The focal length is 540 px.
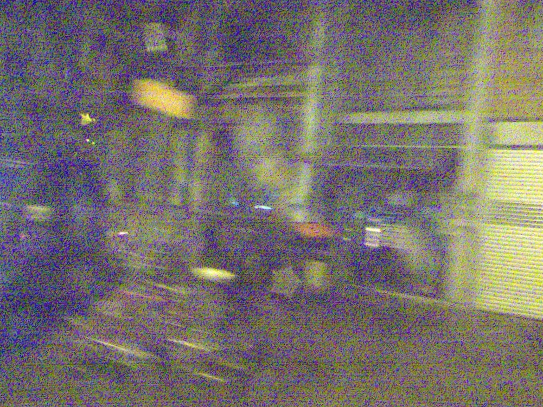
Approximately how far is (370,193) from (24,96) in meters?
11.2

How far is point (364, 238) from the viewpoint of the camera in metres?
15.0

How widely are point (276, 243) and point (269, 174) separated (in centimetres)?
1076

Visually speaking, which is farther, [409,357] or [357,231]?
[357,231]

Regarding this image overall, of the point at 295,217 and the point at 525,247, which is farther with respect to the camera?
the point at 295,217

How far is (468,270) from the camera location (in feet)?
35.2

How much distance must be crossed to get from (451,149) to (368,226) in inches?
95.3

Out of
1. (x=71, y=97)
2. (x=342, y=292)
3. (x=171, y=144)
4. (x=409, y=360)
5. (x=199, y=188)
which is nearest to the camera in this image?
(x=409, y=360)

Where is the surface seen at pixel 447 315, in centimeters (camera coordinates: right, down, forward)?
(318, 194, 949)

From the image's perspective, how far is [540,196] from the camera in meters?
10.4

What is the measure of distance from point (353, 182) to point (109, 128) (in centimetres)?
816

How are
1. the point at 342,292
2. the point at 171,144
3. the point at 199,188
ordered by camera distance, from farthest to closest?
the point at 199,188
the point at 342,292
the point at 171,144

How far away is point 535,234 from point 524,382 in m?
5.31

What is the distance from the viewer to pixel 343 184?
1369 centimetres

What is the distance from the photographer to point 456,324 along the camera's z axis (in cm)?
869

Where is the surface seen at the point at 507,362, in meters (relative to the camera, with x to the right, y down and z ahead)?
(3.03, 1.96, 6.69)

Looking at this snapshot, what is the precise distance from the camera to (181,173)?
48.6 feet

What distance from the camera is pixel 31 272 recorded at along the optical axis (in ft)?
17.5

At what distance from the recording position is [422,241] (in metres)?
13.4

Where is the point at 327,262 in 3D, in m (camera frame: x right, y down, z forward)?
(1.00, 1.01, 9.38)

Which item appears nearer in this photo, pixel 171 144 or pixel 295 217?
pixel 171 144

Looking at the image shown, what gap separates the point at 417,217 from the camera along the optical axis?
11.7 meters

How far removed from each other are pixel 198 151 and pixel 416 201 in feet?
19.4
